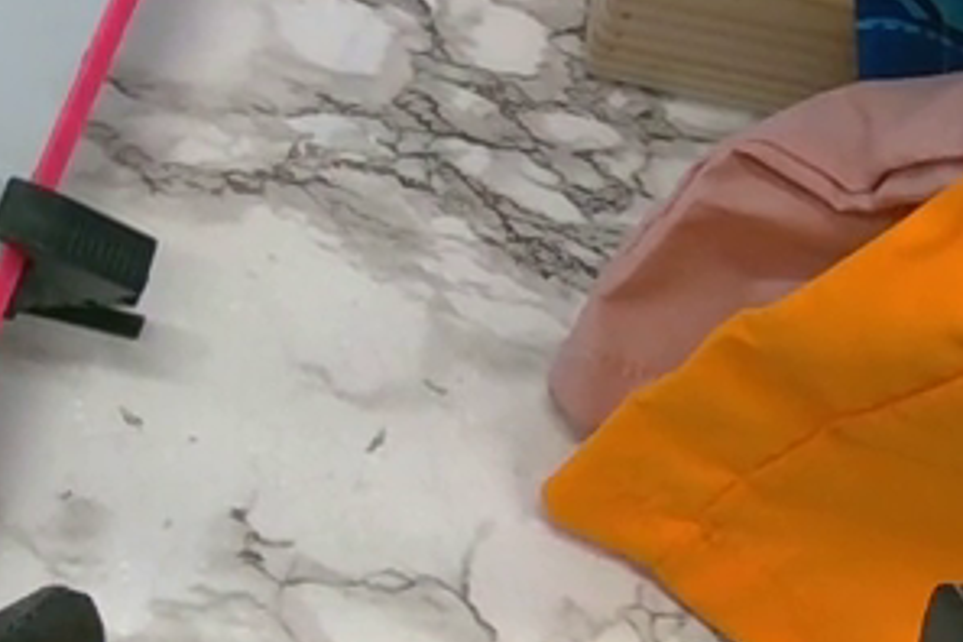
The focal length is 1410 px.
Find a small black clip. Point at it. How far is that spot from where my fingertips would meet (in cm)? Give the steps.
Where the fingertips would meet: at (517, 618), depth: about 14.9 cm
Small black clip: at (92, 254), depth: about 27.9 cm
Forward = object depth - fingertip depth = 27.9 - 14.9 = 13.0 cm
Right of the fingertips: about -9.1 cm
Down from the fingertips: about -5.6 cm
Total distance = sqrt(forward^2 + right^2 + down^2) = sqrt(13.0^2 + (-9.1)^2 + (-5.6)^2) = 16.8 cm
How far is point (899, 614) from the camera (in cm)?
31.2
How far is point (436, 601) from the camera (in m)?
0.321
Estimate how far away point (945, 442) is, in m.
0.258
